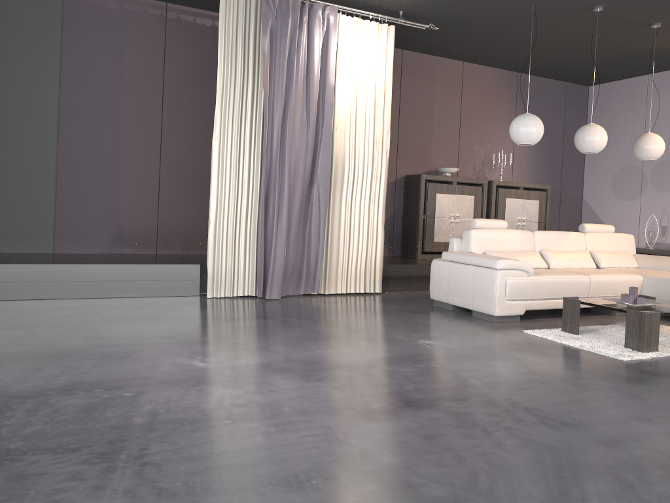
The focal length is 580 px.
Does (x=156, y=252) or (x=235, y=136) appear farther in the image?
(x=156, y=252)

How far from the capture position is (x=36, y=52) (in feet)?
18.7

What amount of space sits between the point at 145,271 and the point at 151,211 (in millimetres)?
1154

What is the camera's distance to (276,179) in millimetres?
5430

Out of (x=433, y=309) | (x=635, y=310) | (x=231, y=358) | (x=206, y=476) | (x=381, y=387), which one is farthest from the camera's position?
(x=433, y=309)

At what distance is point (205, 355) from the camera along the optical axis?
333 cm

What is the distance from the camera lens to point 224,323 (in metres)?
4.27

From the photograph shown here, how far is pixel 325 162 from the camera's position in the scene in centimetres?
568

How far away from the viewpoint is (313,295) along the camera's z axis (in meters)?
5.85

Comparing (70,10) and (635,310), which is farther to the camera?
(70,10)

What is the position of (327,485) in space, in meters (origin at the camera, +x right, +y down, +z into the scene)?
(-0.02, 0.83, 1.84)

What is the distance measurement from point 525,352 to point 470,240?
71.8 inches

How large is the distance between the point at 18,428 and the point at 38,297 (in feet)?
9.88

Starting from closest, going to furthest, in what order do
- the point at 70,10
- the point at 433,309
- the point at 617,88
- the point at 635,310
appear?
the point at 635,310 < the point at 433,309 < the point at 70,10 < the point at 617,88

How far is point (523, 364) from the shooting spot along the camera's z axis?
349 cm

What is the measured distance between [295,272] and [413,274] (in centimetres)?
156

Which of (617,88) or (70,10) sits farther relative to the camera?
(617,88)

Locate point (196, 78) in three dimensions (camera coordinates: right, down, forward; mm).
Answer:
(-1524, -1583, 6382)

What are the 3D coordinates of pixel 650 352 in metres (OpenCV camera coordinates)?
(2.13, 0.88, 3.92)

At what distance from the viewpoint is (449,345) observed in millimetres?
3902

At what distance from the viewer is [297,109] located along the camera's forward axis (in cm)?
551

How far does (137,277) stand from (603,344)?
387cm

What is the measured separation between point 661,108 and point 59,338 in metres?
7.97
